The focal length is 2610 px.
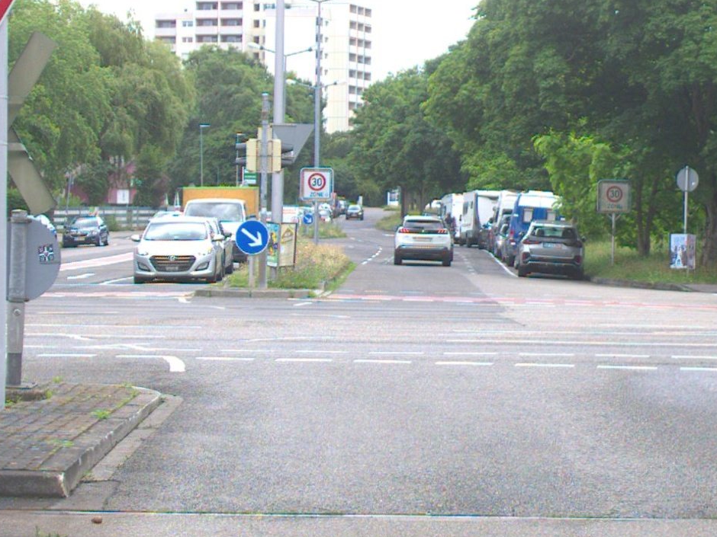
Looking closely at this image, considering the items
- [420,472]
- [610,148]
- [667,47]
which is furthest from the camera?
[610,148]

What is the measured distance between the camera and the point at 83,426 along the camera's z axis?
16410 millimetres

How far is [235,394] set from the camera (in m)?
19.5

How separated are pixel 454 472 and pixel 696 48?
170 feet

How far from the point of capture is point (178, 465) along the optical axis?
593 inches

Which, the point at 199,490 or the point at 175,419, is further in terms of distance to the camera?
the point at 175,419

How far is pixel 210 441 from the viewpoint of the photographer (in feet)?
53.4

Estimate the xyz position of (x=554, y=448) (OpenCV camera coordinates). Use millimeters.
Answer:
(1200, 1096, 16056)

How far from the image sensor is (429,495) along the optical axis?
1399 cm

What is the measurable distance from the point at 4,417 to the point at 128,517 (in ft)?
12.5

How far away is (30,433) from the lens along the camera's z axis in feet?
52.1

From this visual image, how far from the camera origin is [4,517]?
13.1 metres

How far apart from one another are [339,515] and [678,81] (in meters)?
53.3

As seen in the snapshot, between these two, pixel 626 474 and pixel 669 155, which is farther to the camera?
pixel 669 155

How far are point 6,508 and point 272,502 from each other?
138cm

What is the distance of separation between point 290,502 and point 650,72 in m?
57.0

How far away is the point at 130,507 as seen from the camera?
13.4 meters

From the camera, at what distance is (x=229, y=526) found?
1274 centimetres

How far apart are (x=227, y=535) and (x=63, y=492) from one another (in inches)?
60.1

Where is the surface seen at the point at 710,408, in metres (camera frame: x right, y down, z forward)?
(2.48, 0.98, 18.44)

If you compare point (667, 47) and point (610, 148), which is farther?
point (610, 148)

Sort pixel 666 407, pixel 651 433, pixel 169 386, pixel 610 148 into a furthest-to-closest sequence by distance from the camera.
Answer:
pixel 610 148 > pixel 169 386 > pixel 666 407 > pixel 651 433

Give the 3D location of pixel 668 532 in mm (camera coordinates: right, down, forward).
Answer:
(1529, 1296, 12883)
